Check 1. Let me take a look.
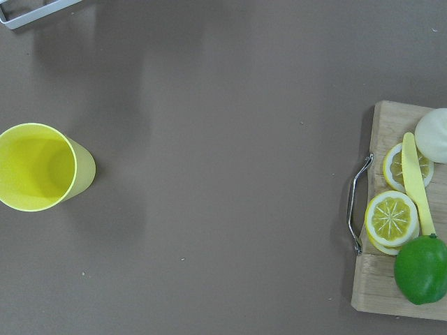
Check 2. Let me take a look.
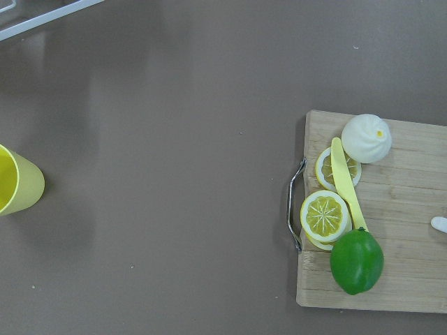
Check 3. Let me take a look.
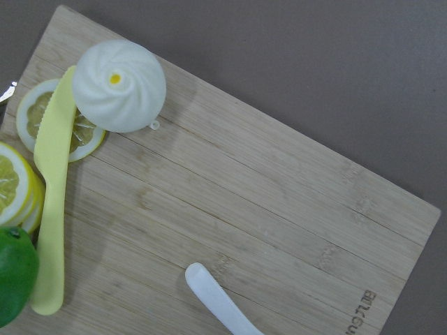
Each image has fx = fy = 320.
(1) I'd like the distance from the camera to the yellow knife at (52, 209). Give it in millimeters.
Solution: Somewhere near 217 mm.
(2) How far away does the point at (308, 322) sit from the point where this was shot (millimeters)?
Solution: 251 mm or so.
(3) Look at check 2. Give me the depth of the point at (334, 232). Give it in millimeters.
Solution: It's about 373 mm away.
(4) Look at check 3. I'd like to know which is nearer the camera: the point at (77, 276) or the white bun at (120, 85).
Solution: The white bun at (120, 85), by the look of it.
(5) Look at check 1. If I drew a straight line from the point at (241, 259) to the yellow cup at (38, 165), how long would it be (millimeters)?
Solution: It's about 236 mm.
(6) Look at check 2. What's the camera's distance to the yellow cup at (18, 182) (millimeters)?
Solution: 294 mm or so.
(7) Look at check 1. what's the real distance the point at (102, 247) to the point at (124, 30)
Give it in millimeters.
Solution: About 243 mm, straight-line.
